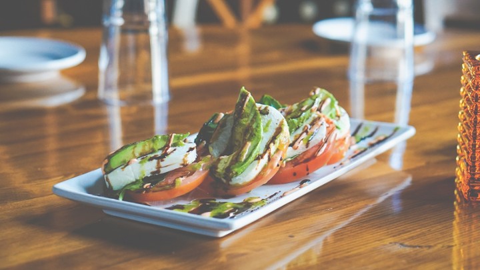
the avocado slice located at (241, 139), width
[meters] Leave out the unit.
0.021

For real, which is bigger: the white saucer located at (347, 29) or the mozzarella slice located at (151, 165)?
white saucer

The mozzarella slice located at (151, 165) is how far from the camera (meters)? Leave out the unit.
0.723

